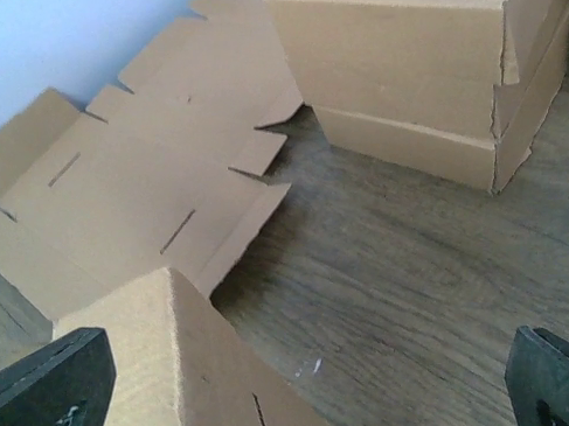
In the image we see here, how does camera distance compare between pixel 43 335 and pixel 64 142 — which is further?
pixel 64 142

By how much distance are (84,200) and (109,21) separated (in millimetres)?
315

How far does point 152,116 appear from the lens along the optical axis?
63.8 centimetres

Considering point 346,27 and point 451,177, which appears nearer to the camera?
point 346,27

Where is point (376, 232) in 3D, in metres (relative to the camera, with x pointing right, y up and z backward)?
(0.084, -0.018, -0.414)

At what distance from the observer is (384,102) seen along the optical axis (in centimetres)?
37.7

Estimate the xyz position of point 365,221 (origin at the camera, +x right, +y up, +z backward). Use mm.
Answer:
(76, -7, -426)

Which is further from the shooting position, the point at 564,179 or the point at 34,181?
the point at 34,181

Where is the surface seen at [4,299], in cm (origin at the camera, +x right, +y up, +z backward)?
(-33.0, -10.1, -55.2)

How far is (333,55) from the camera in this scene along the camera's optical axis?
36.0cm

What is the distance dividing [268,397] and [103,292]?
0.350 m

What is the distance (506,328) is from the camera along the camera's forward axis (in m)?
0.331

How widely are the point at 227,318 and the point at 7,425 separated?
36.4cm

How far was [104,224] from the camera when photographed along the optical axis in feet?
1.819

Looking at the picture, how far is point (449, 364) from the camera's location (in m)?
0.333

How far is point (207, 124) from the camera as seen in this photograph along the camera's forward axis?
584 mm

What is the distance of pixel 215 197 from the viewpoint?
512mm

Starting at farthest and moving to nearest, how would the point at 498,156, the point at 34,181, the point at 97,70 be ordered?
the point at 97,70
the point at 34,181
the point at 498,156

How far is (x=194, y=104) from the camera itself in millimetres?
617

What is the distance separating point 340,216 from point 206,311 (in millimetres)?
277

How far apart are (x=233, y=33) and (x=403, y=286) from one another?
490 mm

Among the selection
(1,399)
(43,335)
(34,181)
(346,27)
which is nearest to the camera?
(1,399)

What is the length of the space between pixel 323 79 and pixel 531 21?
169 millimetres
